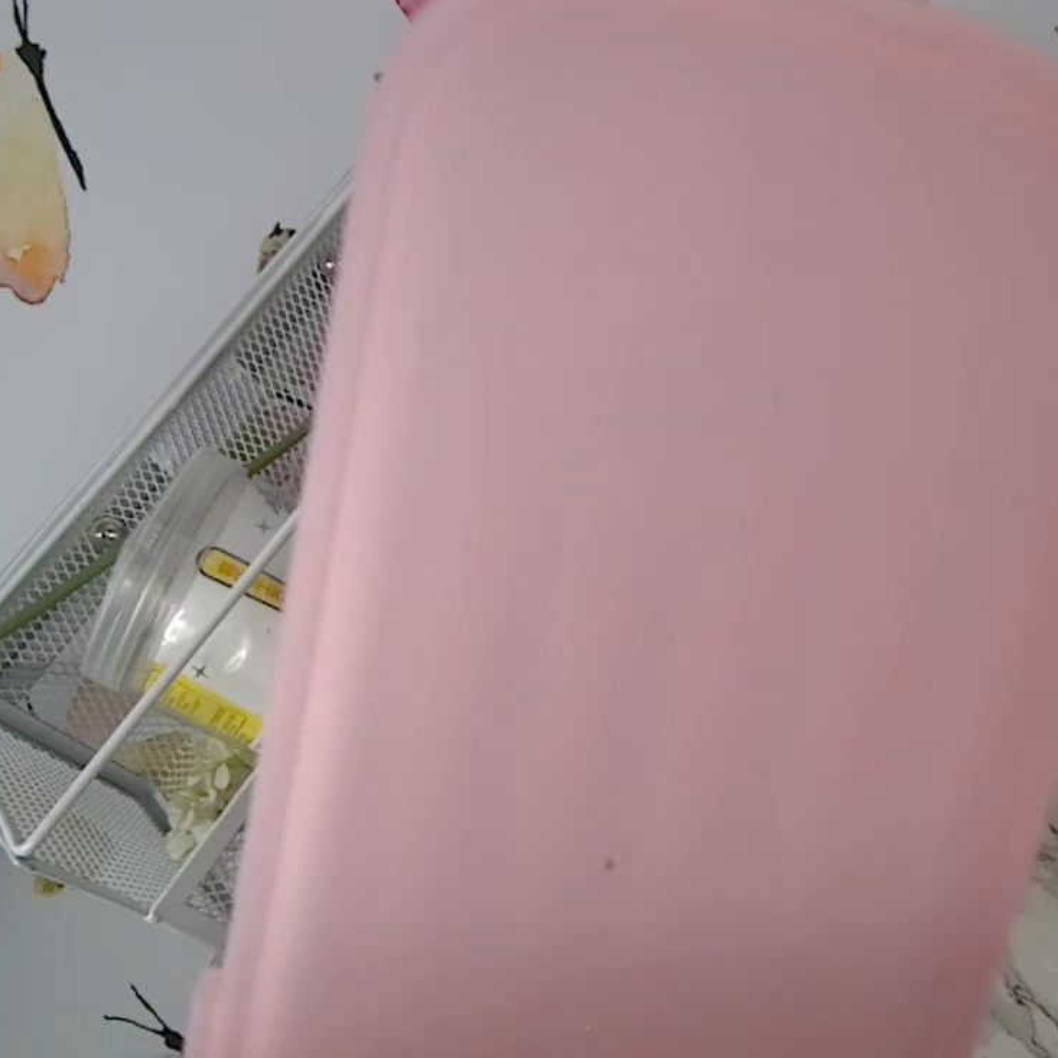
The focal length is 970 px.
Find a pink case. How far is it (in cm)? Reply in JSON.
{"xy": [758, 324], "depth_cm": 8.1}
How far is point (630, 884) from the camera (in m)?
0.09
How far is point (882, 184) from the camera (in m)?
0.08
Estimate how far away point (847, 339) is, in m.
0.08
